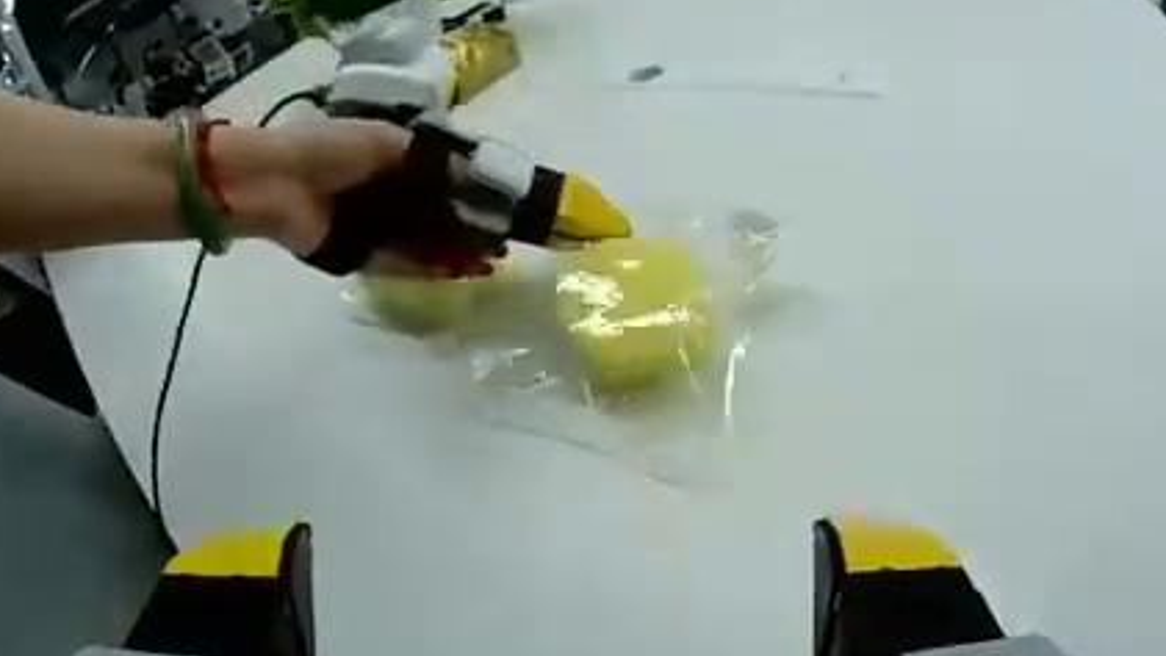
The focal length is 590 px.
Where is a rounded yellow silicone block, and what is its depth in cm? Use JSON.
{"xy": [632, 303], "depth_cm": 28.3}
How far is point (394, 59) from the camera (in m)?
0.31
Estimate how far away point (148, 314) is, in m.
0.55
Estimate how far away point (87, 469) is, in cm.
34.1
